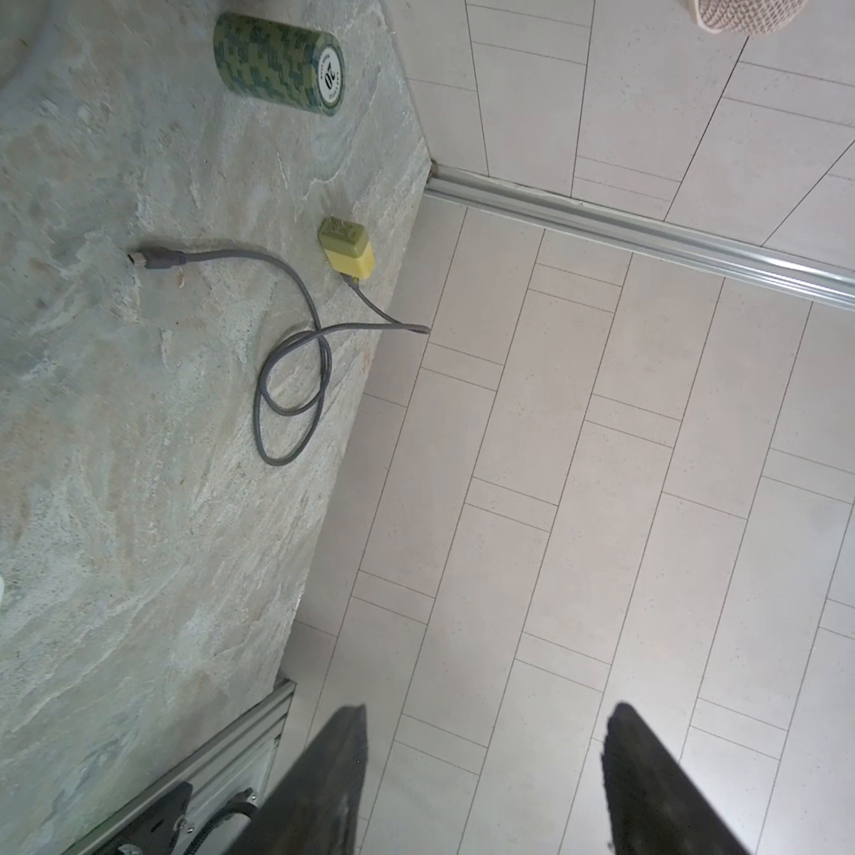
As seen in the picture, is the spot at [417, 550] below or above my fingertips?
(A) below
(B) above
B
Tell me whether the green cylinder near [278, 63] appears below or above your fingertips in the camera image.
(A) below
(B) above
B
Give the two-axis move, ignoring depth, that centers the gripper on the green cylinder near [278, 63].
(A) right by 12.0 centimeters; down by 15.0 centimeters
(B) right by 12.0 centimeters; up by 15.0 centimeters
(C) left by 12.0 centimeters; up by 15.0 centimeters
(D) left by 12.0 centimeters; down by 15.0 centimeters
C
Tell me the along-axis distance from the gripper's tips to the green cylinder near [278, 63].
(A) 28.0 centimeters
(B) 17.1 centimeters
A
